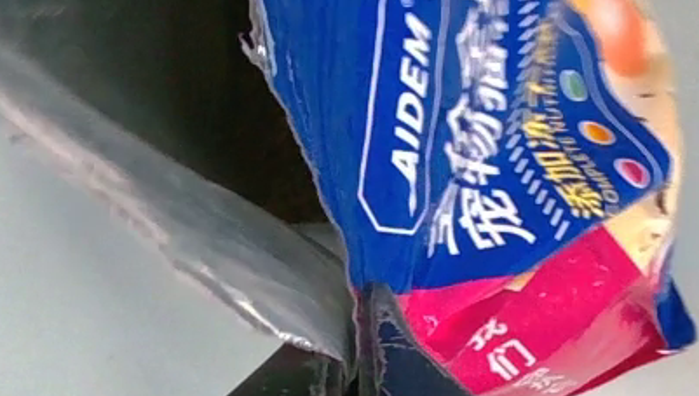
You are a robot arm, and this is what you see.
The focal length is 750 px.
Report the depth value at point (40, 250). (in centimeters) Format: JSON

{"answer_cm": 54.4}

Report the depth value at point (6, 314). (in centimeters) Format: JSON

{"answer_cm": 54.7}

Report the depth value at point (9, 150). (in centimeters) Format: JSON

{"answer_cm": 57.7}

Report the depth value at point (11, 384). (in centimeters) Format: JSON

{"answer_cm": 53.3}

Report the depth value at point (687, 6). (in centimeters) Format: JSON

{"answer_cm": 39.1}

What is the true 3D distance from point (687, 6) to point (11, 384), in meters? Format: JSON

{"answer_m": 0.500}

